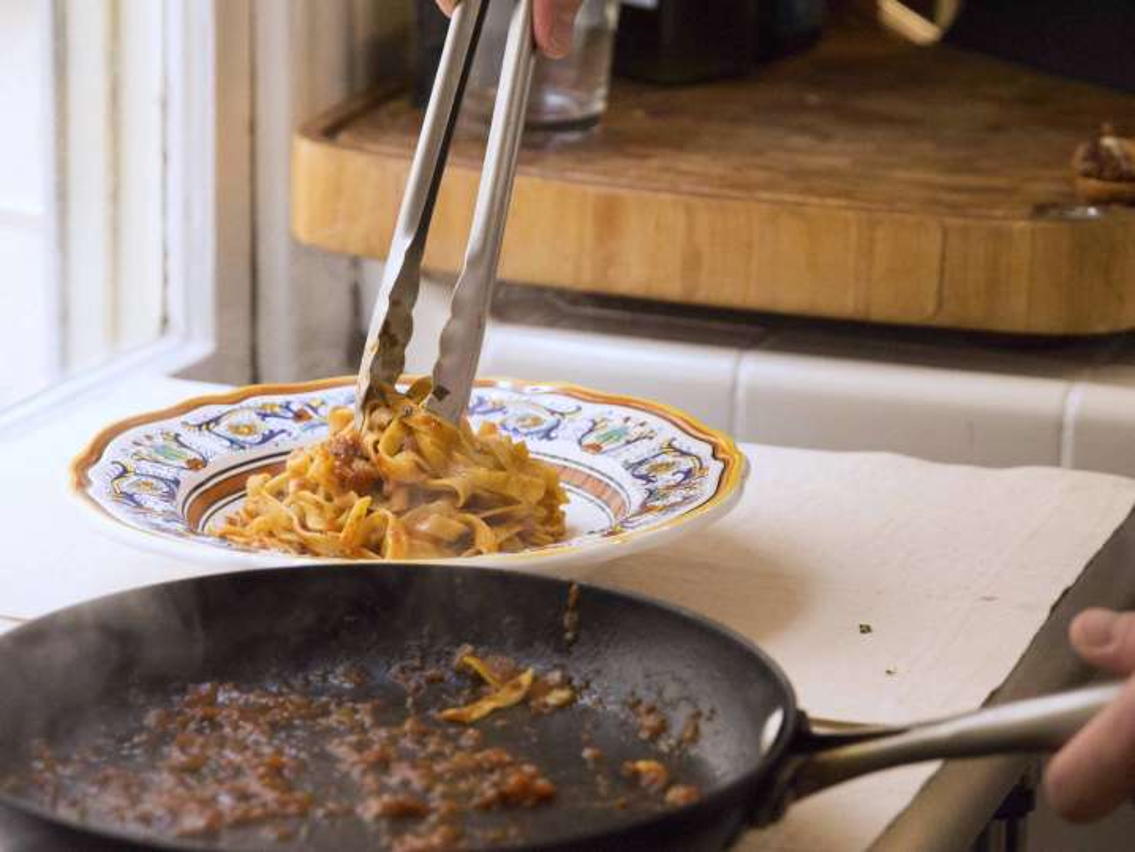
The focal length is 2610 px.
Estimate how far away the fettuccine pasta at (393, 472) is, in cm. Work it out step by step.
Endpoints: (217, 528), (567, 528)
True span ≈ 15.0 cm
Span in the image = 567 - 217 = 350 px
Distance = focal length * true span / span in the image = 2610 * 15.0 / 350 = 111.9 cm
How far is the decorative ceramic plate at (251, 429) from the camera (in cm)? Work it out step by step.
Endpoints: (71, 467), (746, 480)
True span ≈ 30.4 cm
Span in the image = sqrt((746 - 71)^2 + (480 - 467)^2) = 675 px
Distance = focal length * true span / span in the image = 2610 * 30.4 / 675 = 117.5 cm
